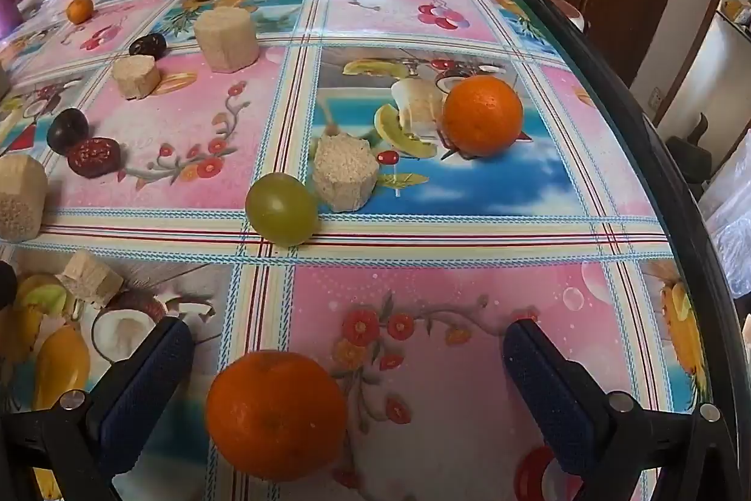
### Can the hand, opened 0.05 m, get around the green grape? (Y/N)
Y

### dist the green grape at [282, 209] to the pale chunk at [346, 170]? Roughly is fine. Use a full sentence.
The 3D distance between the green grape and the pale chunk comes to 0.03 m.

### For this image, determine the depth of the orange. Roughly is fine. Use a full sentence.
The range from the camera to the orange is 0.07 m.

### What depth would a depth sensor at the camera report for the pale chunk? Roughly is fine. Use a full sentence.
Looking through the camera, the pale chunk is about 0.13 m away.

